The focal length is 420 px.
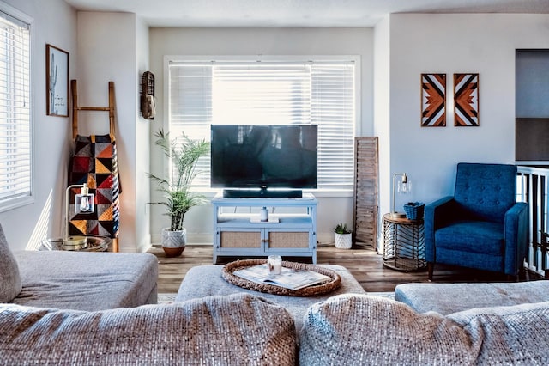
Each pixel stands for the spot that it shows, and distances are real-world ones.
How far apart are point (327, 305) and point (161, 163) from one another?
4.51 m

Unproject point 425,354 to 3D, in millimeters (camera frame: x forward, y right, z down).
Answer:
(717, 256, 289)

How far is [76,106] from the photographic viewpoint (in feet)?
14.1

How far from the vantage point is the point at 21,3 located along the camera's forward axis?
3332mm

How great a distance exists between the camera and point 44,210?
374cm

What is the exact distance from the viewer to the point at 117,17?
4406 millimetres

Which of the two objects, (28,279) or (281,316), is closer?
(281,316)

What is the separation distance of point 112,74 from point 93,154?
34.5 inches

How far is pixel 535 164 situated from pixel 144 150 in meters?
4.54

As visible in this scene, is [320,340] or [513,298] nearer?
[320,340]

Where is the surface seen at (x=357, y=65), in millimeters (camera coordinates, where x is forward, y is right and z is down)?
(5023, 980, -1386)

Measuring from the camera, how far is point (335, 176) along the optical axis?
5.12 meters

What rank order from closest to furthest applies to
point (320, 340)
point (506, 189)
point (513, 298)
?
point (320, 340) → point (513, 298) → point (506, 189)

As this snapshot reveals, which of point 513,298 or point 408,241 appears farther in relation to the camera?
point 408,241

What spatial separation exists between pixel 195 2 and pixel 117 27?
949 millimetres

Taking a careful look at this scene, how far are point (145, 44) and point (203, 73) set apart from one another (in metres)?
0.72

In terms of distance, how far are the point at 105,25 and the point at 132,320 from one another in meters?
4.37

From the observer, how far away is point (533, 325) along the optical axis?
0.75m

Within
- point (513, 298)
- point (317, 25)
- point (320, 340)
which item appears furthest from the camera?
point (317, 25)

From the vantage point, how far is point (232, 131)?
14.9 ft

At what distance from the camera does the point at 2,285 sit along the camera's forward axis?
1763 millimetres

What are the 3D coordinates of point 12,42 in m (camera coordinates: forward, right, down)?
(3.28, -2.02, -1.08)

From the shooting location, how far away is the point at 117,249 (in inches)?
167
